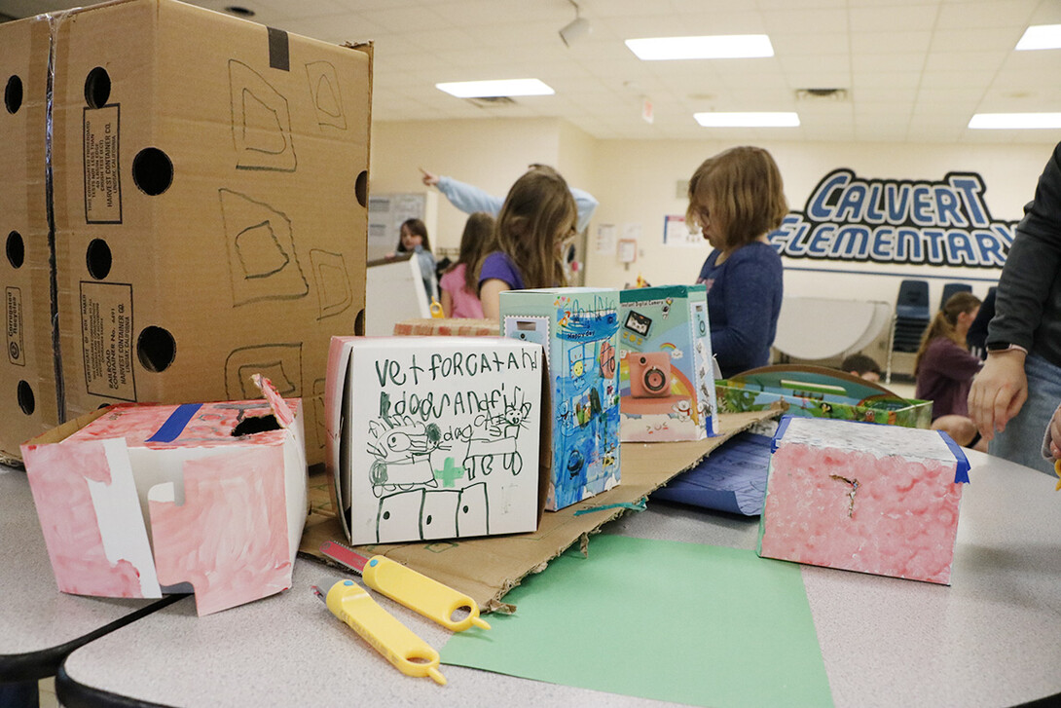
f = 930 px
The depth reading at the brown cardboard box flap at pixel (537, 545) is 84 centimetres.
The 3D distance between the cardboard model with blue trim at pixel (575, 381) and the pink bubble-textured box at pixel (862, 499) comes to 29 centimetres.
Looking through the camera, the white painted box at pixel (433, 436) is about 82 centimetres away.
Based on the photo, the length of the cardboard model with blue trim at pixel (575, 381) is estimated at 21 centimetres.
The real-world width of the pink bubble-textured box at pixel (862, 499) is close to 18 centimetres.
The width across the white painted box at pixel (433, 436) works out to 18 centimetres.
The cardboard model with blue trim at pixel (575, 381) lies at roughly 92 centimetres from the camera.
